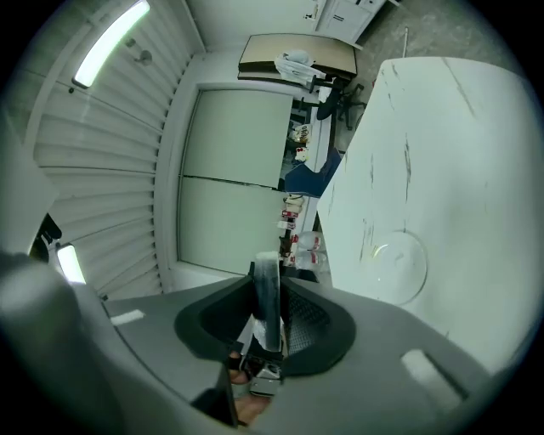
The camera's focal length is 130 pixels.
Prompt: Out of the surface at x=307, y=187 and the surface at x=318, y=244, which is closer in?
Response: surface at x=307, y=187

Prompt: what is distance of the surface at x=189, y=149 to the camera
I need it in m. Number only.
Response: 2.09

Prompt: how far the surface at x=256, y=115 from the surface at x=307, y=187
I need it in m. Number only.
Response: 1.83

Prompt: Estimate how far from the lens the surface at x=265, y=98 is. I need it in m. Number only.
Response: 1.95

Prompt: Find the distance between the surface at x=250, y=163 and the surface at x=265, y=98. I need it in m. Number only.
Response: 1.33

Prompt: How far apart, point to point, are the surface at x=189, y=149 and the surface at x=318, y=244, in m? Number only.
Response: 2.83

